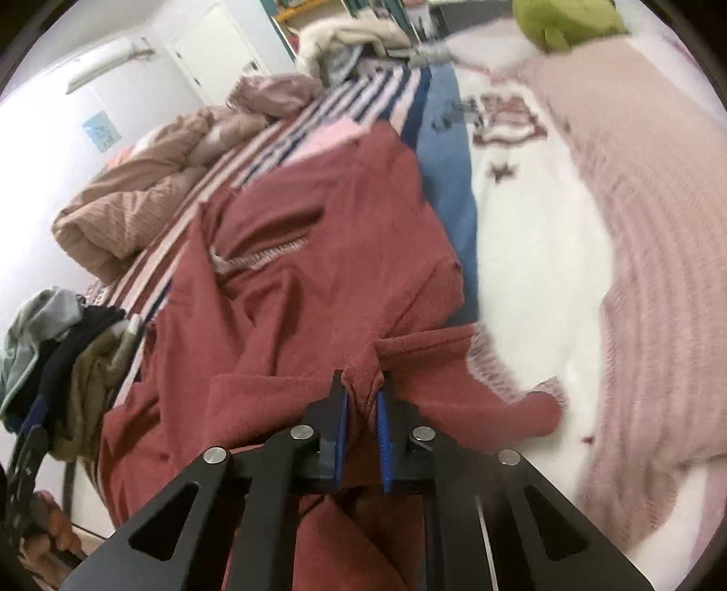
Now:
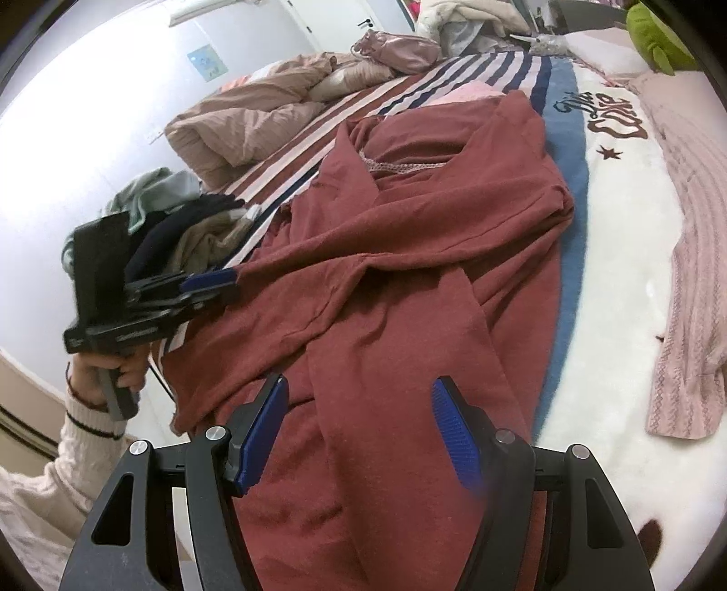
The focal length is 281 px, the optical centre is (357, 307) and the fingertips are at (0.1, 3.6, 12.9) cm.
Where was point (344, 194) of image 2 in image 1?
[195, 312]
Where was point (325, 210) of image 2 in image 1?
[181, 333]
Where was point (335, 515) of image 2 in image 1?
out of view
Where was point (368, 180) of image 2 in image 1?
[213, 292]
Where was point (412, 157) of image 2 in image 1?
[265, 242]
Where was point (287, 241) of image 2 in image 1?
[154, 377]
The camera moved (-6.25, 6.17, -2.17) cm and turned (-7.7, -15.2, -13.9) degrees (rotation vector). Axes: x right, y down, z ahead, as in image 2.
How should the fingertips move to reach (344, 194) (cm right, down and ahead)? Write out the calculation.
Match in image 1: (195, 312)
Lens distortion: too large to triangulate
Depth ~ 26.6 cm
Right of the camera ~ -1.3 cm
Down from the camera ~ -11.4 cm
Offset = (right, down, depth) - fingertips = (-1.3, -11.4, 26.6) - (0.1, 3.6, 12.9) = (-1.4, -15.0, 13.7) cm
Would the fingertips close on that exact spot? no
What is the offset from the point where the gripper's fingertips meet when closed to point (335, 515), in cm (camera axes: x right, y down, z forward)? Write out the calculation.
Match in image 1: out of view, so can't triangulate
Depth ~ 12.7 cm
Right of the camera ~ -1.2 cm
Down from the camera ~ 11.8 cm
Offset = (right, down, depth) - fingertips = (-1.2, 11.8, 12.7) - (0.1, 3.6, 12.9) = (-1.3, 8.2, -0.2) cm
Would the fingertips close on that exact spot? no
